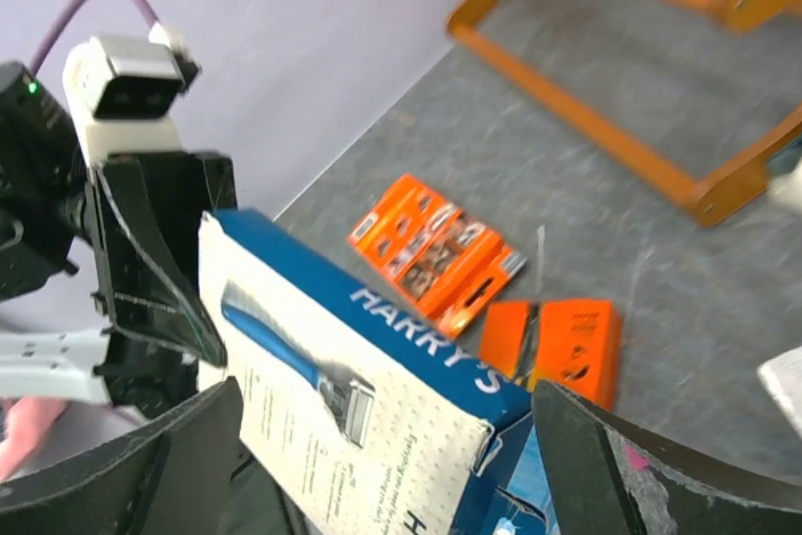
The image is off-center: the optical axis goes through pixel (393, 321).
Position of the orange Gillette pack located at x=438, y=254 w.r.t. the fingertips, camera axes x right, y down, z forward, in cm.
(4.5, -8.4, 34.8)

